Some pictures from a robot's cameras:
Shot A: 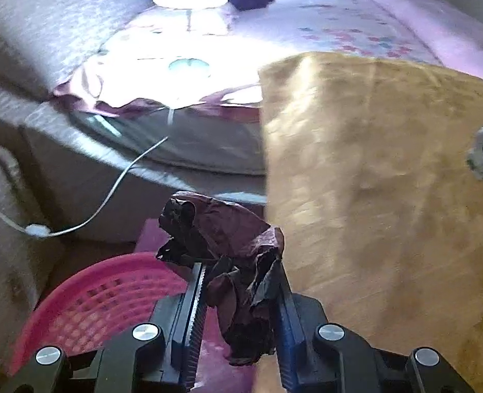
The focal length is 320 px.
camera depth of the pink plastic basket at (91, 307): 243mm
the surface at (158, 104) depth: 664mm
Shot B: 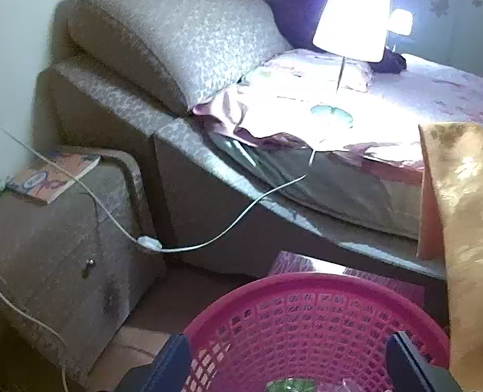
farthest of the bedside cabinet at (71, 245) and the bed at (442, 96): the bed
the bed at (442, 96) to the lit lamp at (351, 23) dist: 700mm
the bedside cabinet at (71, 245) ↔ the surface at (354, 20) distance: 766mm
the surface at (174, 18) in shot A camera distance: 963mm
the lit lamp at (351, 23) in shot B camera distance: 598mm
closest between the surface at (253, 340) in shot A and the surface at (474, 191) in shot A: the surface at (253, 340) in shot A
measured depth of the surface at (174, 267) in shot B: 987mm
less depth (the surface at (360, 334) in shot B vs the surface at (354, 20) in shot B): the surface at (360, 334) in shot B
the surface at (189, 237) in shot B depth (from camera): 859mm
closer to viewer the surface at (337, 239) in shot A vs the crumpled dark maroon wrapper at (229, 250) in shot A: the crumpled dark maroon wrapper at (229, 250) in shot A
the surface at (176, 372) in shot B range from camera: 93mm
